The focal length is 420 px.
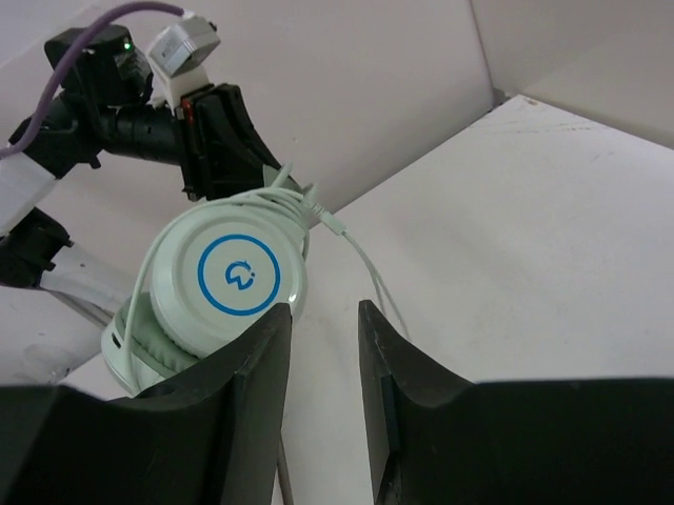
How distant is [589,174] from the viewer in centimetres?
64.0

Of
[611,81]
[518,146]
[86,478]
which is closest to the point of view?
[86,478]

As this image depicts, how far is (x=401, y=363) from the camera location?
8.7 centimetres

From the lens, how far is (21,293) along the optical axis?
0.91m

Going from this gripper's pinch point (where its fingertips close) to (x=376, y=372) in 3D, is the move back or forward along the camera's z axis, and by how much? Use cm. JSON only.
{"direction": "back", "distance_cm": 6.5}

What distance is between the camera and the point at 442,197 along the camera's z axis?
77.9 cm

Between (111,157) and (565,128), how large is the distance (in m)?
0.83

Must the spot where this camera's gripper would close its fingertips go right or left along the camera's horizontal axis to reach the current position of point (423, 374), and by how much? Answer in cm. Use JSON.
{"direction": "right", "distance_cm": 2.2}

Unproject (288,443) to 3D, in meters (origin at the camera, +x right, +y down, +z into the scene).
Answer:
(-0.071, 0.262, 0.578)

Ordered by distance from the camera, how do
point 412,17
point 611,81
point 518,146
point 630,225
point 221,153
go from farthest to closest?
point 412,17 → point 518,146 → point 611,81 → point 630,225 → point 221,153

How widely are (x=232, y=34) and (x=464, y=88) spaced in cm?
53.0

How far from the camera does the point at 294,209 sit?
11.59 inches

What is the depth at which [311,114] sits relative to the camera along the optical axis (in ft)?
2.88

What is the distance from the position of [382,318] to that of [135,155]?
37.9 centimetres

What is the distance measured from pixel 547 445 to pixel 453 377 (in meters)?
0.05

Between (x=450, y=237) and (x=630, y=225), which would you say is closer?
(x=630, y=225)

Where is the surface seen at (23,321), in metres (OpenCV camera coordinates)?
(-0.729, 0.152, 0.951)

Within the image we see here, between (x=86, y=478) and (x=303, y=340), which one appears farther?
(x=303, y=340)

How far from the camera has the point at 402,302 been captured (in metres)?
0.65

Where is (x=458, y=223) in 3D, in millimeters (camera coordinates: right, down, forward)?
(204, -55, 711)

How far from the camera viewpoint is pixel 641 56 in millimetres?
567

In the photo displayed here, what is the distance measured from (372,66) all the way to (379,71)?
2.0cm

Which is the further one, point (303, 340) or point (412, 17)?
point (412, 17)

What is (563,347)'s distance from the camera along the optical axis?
1.579 ft

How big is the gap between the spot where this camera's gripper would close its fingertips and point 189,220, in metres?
0.14

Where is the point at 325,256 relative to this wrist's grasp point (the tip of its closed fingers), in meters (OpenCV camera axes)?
(-0.021, -0.018, 0.685)

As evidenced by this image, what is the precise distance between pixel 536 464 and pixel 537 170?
761mm
